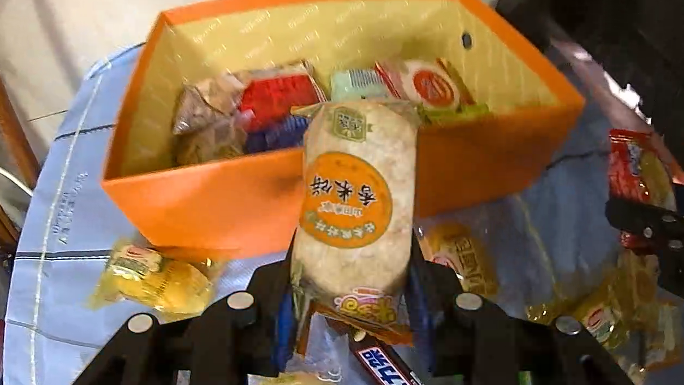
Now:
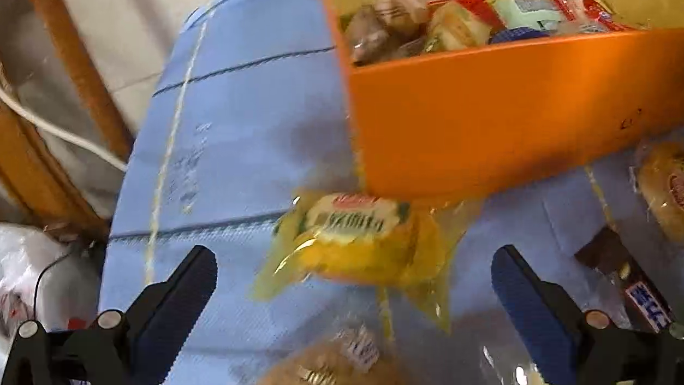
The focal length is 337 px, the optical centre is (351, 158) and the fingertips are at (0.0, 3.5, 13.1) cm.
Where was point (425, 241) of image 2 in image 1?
[175, 283]
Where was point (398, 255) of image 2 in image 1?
[155, 292]
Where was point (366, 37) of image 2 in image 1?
[192, 112]
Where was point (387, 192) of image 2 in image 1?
[167, 248]
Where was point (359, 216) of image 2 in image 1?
[135, 263]
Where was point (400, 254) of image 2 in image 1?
[157, 292]
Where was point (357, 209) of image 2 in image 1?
[136, 258]
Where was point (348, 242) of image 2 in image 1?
[128, 278]
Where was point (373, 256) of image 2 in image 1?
[142, 289]
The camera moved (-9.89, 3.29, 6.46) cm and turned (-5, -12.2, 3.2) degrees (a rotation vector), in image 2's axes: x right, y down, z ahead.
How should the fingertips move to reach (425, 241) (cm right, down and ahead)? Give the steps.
Match in image 1: (175, 283)
Lens distortion: too large to triangulate
Depth by eye ≈ 15.1 cm
Right of the camera ≈ 3.5 cm
Down from the camera ≈ 3.9 cm
Offset = (right, down, depth) - fingertips = (3.5, 3.9, 15.1) - (0.0, 3.5, 13.1) = (3.5, 0.4, 2.0) cm
Between the fingers? no
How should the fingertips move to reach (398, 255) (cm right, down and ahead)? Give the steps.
Match in image 1: (155, 292)
Lens distortion: too large to triangulate
Depth by eye ≈ 14.3 cm
Right of the camera ≈ 2.1 cm
Down from the camera ≈ 4.3 cm
Offset = (right, down, depth) - fingertips = (2.1, 4.3, 14.3) - (0.0, 3.5, 13.1) = (2.1, 0.8, 1.2) cm
Between the fingers? maybe
